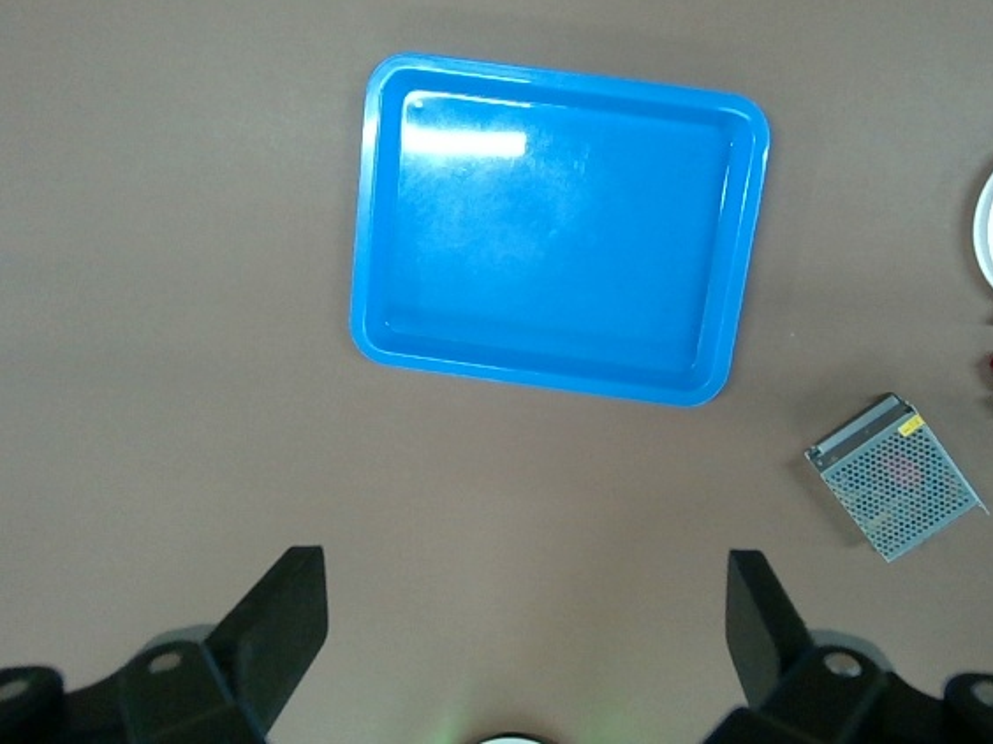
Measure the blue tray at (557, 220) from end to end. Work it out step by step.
Physical size ≈ 33.4 cm
Endpoints: (359, 202), (749, 256)
Apparent size = √((749 - 359)² + (256 - 202)²) = 394 px
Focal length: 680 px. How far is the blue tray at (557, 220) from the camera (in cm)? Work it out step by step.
Distance from the camera = focal length × physical size / apparent size = 680 × 33.4 / 394 = 57.6 cm
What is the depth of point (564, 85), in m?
0.55
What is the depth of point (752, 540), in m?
0.66
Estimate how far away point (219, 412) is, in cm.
64.8
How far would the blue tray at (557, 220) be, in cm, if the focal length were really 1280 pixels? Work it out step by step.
Distance from the camera = focal length × physical size / apparent size = 1280 × 33.4 / 394 = 108.5 cm
